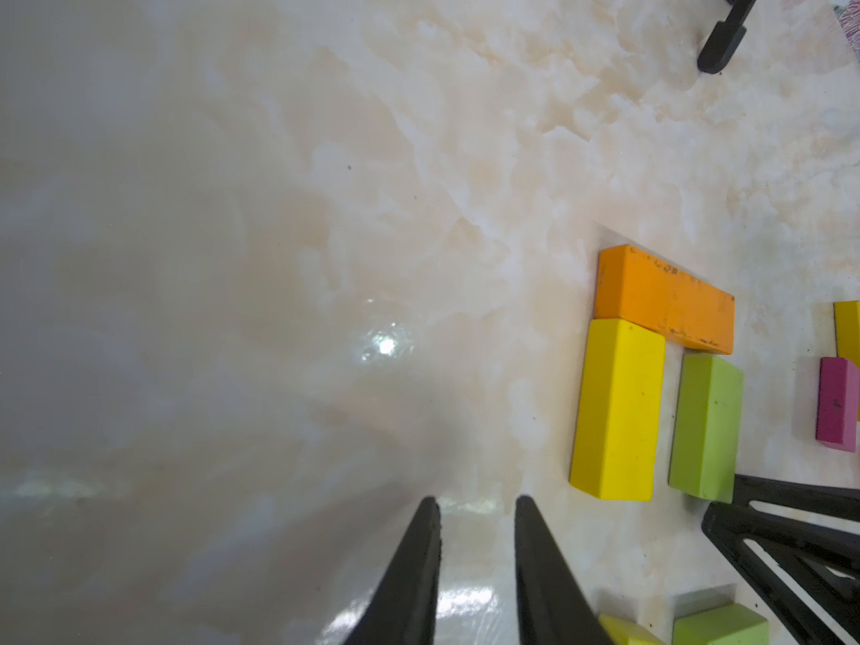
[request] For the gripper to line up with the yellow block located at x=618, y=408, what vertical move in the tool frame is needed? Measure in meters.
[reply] Jog 0.001 metres up.
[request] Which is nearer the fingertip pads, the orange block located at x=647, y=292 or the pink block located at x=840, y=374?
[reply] My pick is the orange block.
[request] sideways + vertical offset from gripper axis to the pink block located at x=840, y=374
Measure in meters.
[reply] The sideways and vertical offset from the gripper's axis to the pink block located at x=840, y=374 is 0.266 metres right and 0.069 metres down.
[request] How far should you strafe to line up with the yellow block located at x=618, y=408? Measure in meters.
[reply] 0.050 metres right to line up with the yellow block located at x=618, y=408.
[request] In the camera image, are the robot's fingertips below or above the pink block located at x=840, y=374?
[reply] In the camera image, the robot's fingertips are below the pink block located at x=840, y=374.
